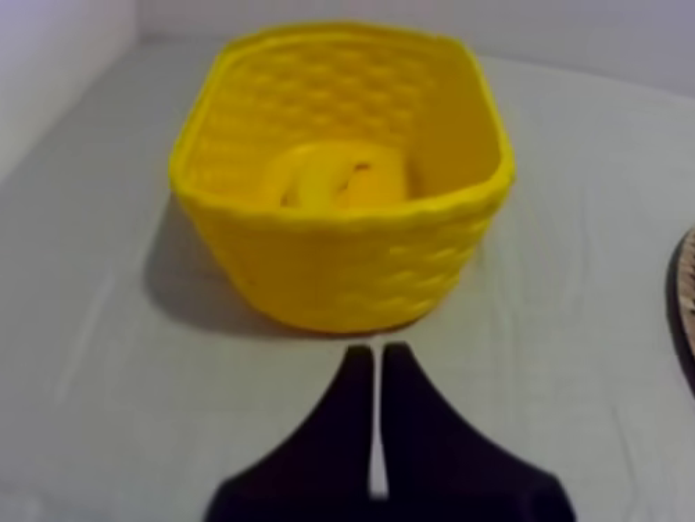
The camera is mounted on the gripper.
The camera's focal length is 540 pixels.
Prompt: camera to the banana at <337, 178> distance pls
Roughly is fine. Don't use digits.
Response: seventeen inches

Prompt: the spot at <372, 39> or the yellow basket at <336, 271> nearer to camera
Response: the yellow basket at <336, 271>

Prompt: At what distance from the camera does the spot at <358, 71> appear? Roughly is fine. Don't use digits.
Response: seventeen inches

Prompt: the camera and the spot at <645, 379> more than 6 inches apart?
Response: yes

Prompt: What is the depth value of the spot at <29, 456>? Roughly is fine. Don't use digits.
Response: eleven inches

